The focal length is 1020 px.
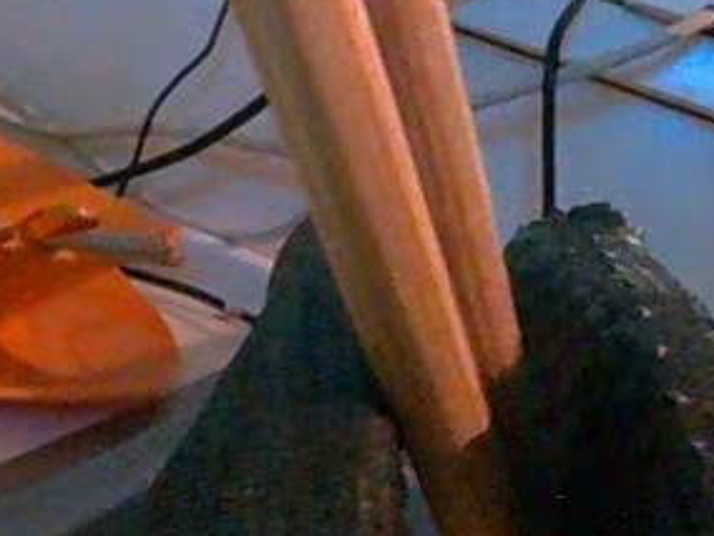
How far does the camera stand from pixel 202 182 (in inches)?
22.09

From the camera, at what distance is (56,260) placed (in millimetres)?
369

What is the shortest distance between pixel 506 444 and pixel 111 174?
49.0 cm

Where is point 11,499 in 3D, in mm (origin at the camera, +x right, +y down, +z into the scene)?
(-102, 68, 307)

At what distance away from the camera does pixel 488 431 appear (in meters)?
0.07

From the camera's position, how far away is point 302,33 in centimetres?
6.0

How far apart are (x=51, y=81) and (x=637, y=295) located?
1.818 ft

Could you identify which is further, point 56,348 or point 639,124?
point 639,124

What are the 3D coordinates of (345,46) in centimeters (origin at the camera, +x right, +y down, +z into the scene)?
(-0.1, -1.4, 6.1)

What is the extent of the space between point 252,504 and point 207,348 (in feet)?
1.45

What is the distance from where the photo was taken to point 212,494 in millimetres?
65

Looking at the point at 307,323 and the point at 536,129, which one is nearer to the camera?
the point at 307,323

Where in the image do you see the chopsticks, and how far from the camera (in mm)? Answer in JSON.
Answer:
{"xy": [338, 11], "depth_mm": 61}

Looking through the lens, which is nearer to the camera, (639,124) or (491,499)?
(491,499)

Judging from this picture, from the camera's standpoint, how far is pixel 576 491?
0.241 ft

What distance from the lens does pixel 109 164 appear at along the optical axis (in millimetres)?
567

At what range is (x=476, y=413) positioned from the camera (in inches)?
2.89
